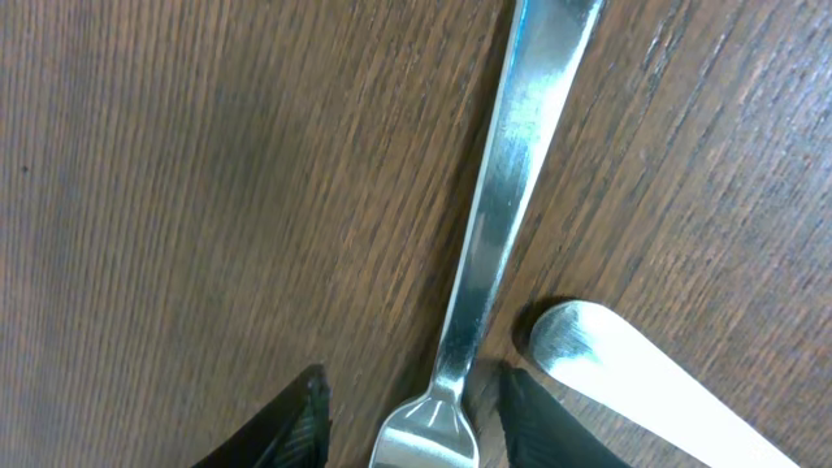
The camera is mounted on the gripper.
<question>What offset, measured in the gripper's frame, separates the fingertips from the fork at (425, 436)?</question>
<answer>0.3 cm to the right, 1.2 cm down and 0.3 cm back</answer>
